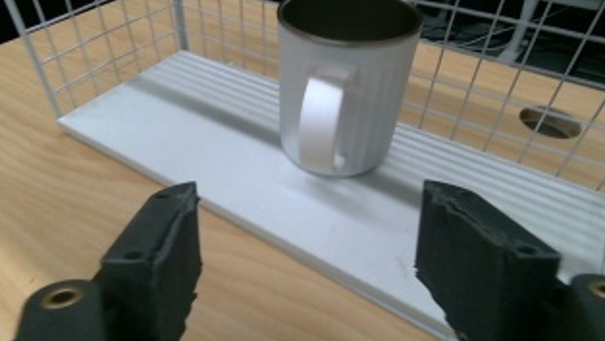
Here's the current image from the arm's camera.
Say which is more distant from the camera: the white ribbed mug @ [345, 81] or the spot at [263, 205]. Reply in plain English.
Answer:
It's the spot at [263, 205].
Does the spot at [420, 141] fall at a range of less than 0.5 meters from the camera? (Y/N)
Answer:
Y
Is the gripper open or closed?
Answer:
Open
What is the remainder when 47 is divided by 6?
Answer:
The remainder is 5, because 6 times 7 is 42 and 47 minus 42 is 5.
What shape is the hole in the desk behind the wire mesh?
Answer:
Round
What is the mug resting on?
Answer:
The mug is resting on a white shelf board with wire mesh sides.
